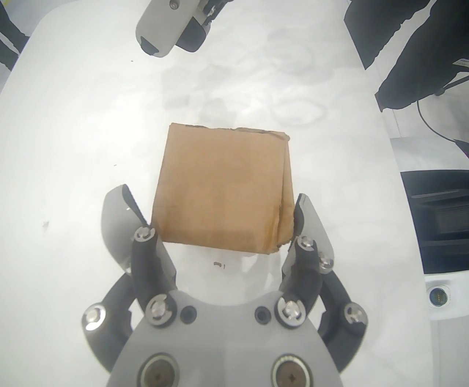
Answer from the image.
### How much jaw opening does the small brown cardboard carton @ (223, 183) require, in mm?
85 millimetres

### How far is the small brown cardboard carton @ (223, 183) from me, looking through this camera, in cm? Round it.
11 centimetres

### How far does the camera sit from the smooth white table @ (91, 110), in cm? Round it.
23 centimetres

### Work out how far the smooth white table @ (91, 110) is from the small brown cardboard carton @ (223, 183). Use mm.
251 millimetres

